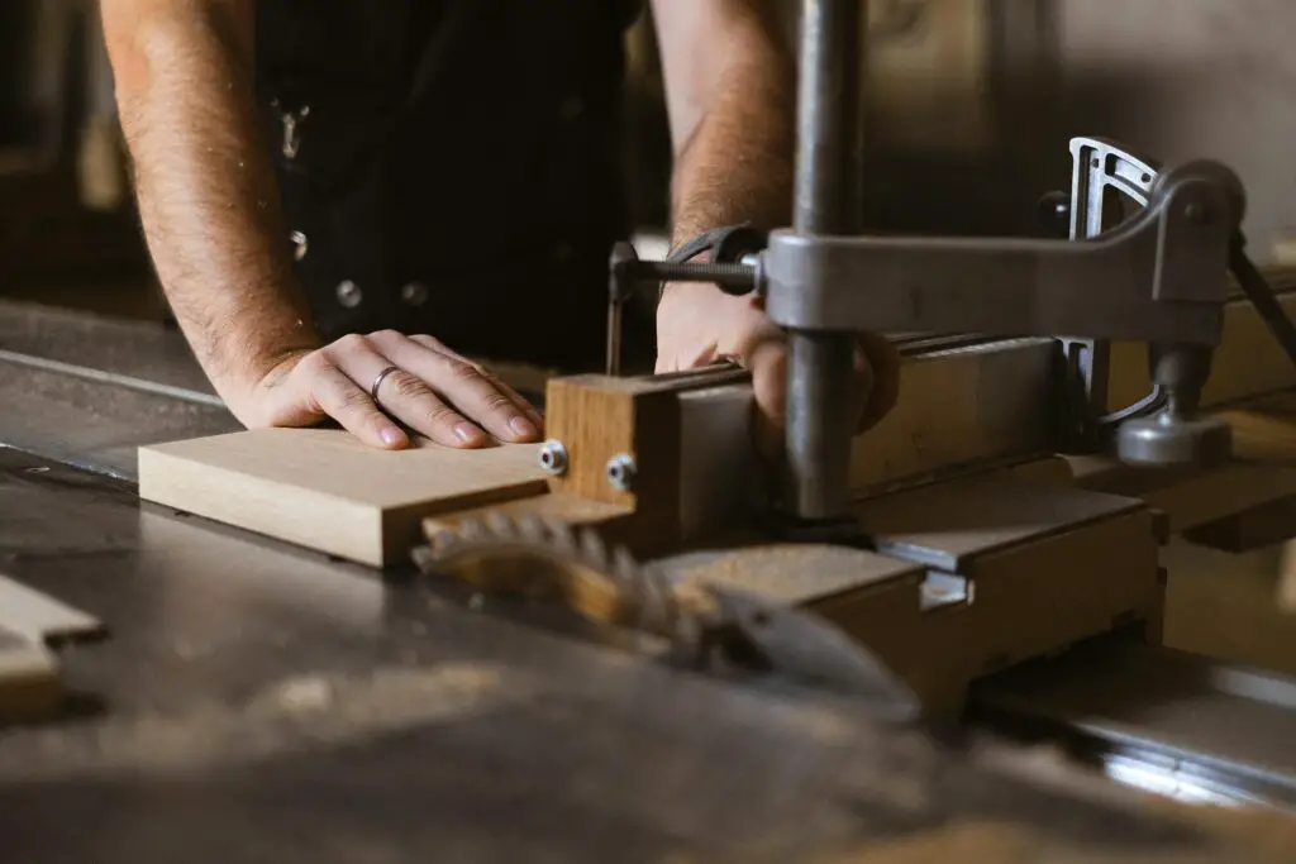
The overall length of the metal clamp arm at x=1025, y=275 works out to 21.5 centimeters.
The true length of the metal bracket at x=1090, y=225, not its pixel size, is 16.7 centimeters.
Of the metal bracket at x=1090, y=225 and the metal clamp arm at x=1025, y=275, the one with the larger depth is the metal bracket.
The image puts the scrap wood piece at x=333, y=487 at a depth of 124.5 centimeters.
